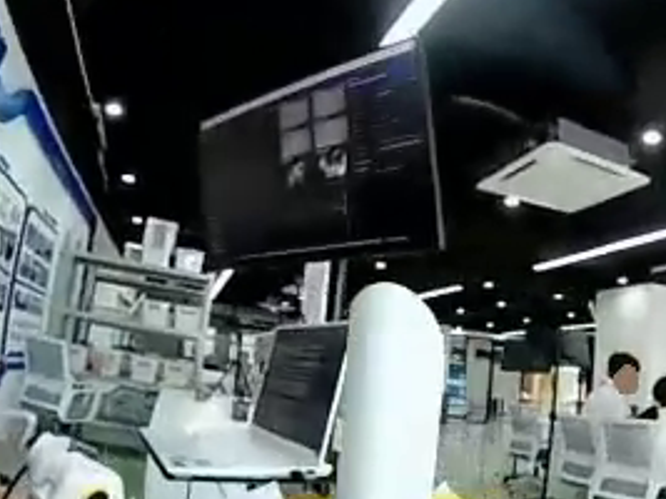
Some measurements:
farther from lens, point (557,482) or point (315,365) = point (557,482)
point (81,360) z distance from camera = 4600 mm
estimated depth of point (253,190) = 1061 mm
